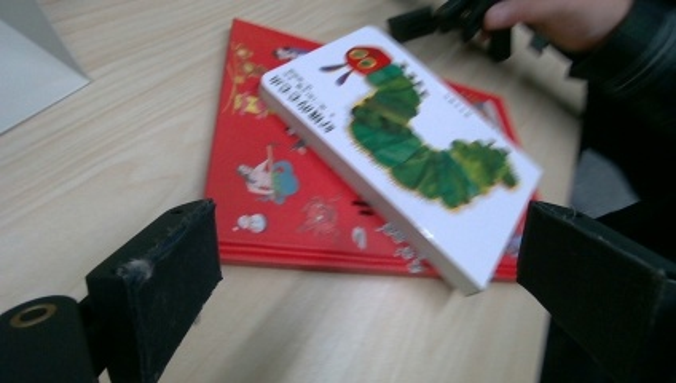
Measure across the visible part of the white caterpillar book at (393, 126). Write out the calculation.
Real size ≈ 17.9 cm
Endpoints: (315, 50), (507, 239)
Size in pixels = √((507 - 315)² + (239 - 50)²) = 269 px
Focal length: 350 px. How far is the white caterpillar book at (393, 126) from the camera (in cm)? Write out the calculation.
Depth = focal length × real size / size in pixels = 350 × 17.9 / 269 = 23.3 cm
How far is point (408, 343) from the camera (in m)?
0.186
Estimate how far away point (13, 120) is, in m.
0.166
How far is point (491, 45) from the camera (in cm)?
36.2
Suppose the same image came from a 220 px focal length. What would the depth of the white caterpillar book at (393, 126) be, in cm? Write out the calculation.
Depth = focal length × real size / size in pixels = 220 × 17.9 / 269 = 14.6 cm
